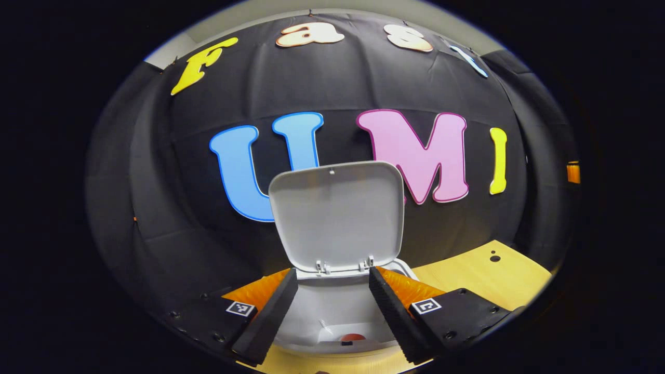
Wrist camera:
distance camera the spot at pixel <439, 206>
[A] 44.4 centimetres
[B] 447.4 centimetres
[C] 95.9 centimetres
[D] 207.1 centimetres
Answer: A
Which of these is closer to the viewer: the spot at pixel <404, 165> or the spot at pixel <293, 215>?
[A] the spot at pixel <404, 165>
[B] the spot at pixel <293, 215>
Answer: B
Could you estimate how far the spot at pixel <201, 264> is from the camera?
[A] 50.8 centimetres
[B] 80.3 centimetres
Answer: A
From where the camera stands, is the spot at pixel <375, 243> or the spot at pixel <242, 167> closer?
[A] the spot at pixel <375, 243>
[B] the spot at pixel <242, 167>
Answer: A
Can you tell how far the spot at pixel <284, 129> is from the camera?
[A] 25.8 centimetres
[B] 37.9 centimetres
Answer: B
